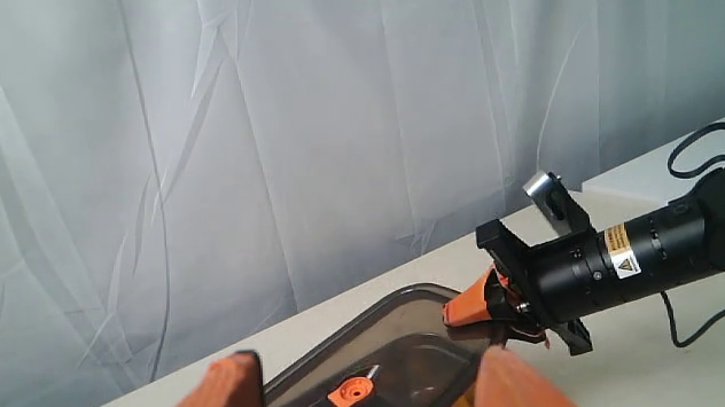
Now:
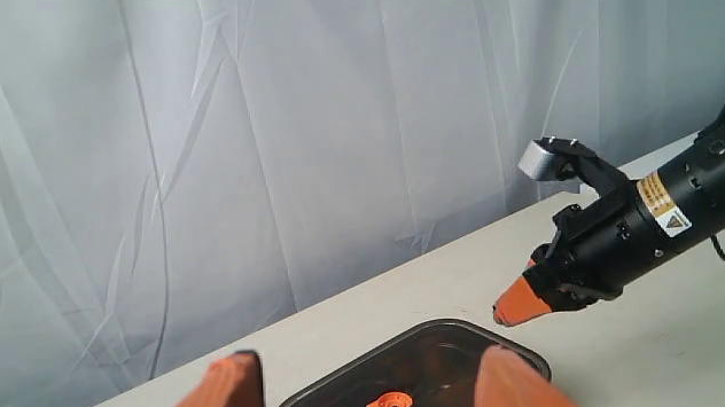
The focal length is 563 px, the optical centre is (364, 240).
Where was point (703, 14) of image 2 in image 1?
[703, 12]
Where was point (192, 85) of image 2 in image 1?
[192, 86]
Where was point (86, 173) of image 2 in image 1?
[87, 174]
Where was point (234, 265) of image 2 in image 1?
[235, 265]
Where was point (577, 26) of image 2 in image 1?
[576, 25]
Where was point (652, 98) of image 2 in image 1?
[651, 96]
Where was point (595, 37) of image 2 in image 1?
[595, 36]
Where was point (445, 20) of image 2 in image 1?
[444, 19]
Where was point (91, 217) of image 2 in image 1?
[92, 218]
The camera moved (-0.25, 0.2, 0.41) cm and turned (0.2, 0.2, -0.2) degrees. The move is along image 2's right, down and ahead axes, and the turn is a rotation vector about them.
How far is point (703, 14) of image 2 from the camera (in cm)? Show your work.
Same point in image 1: (703, 12)
Lens distortion: small
With the camera's turn undone = (703, 12) rotated by (-0.2, -0.2, 0.2) degrees = (701, 16)
Shift in x = 701 − 703 = -2 px, too small to triangulate
Estimated depth ≈ 123.0 cm
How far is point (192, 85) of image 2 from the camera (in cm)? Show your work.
Same point in image 1: (192, 86)
Lens distortion: small
With the camera's turn undone = (192, 86) rotated by (-0.2, -0.2, 0.2) degrees = (191, 87)
Shift in y = 87 − 85 = 2 px, too small to triangulate
Estimated depth ≈ 70.5 cm
